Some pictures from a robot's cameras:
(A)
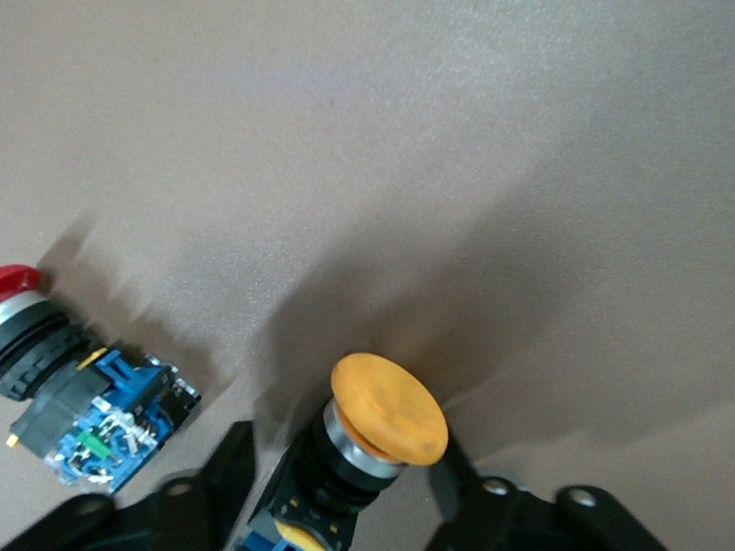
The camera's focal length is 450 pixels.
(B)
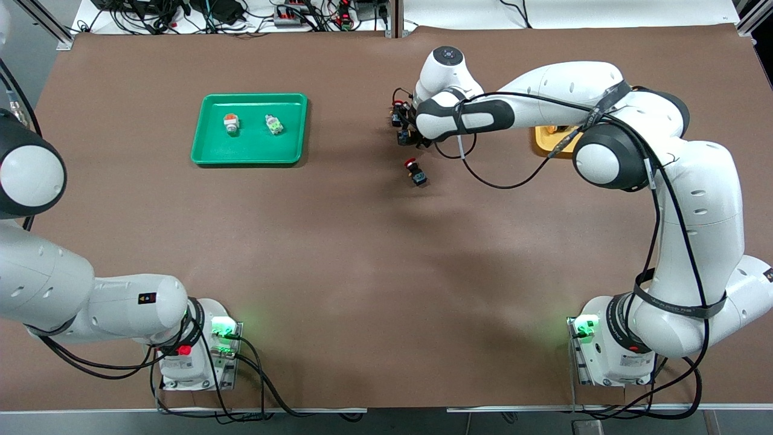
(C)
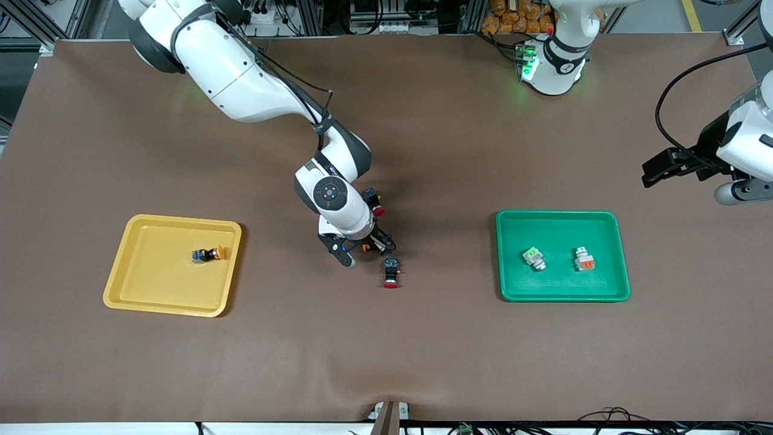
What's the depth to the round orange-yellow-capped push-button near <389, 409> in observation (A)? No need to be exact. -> 12 cm.
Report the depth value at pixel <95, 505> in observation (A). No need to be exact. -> 10 cm.
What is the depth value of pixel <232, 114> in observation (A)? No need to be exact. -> 13 cm.
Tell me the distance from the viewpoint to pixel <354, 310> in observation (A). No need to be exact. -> 14 cm.
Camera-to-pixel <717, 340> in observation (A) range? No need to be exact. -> 13 cm.
